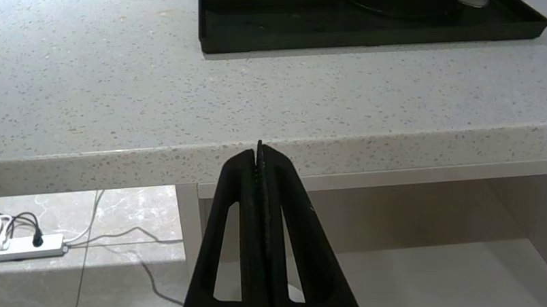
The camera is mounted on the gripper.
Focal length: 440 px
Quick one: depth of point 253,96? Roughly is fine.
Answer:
37 centimetres
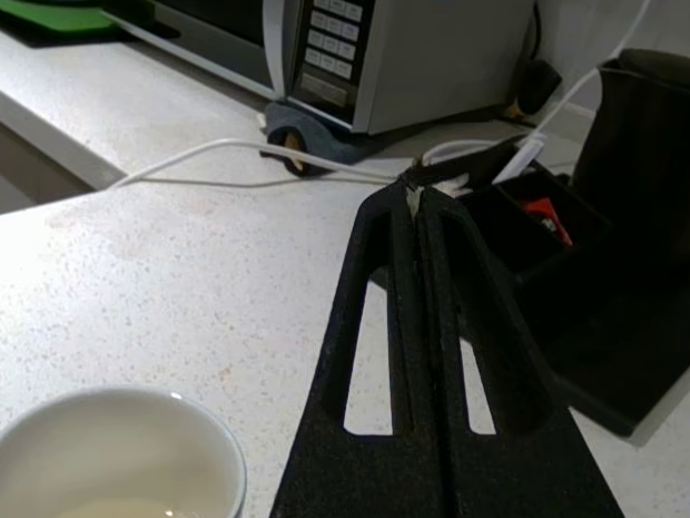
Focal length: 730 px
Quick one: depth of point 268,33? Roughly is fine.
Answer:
77 centimetres
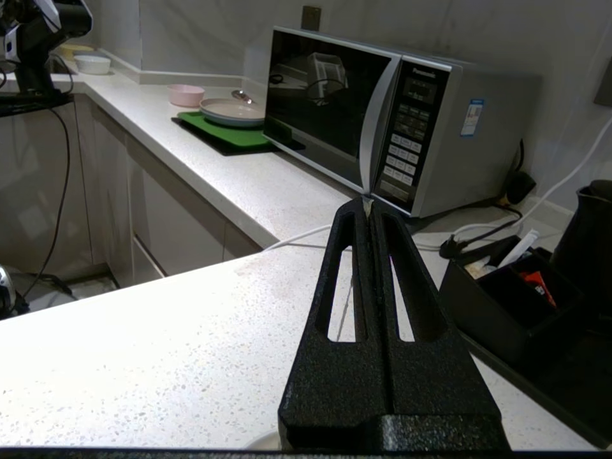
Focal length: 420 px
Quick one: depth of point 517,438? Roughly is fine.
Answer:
38 centimetres
